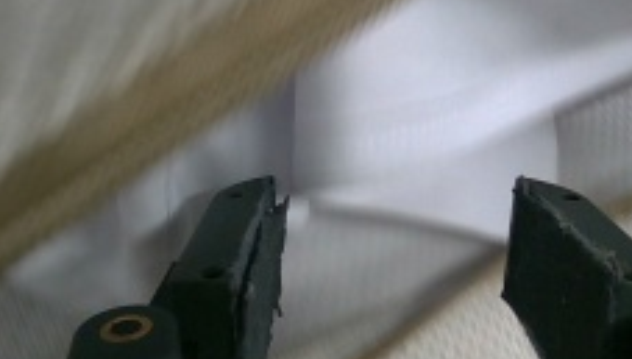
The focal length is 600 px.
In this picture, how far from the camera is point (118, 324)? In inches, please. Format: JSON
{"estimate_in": 2.8}
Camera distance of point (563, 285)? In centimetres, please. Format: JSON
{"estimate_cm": 8.1}
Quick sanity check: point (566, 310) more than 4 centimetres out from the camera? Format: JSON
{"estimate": true}
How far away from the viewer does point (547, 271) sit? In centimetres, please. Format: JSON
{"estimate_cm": 8.7}
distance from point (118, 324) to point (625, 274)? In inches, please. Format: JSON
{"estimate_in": 2.4}
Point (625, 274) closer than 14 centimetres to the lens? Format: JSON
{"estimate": true}
